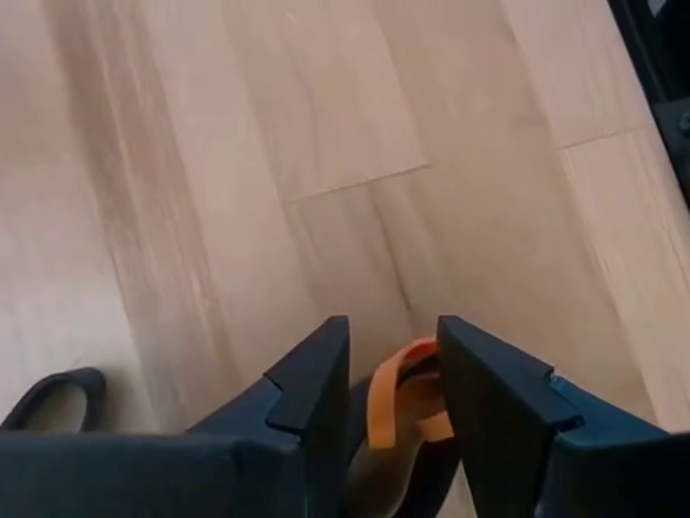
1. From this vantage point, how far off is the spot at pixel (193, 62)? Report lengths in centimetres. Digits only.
13.5
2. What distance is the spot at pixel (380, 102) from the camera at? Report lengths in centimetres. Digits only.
14.5
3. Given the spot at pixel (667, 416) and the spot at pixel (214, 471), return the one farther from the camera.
spot at pixel (667, 416)
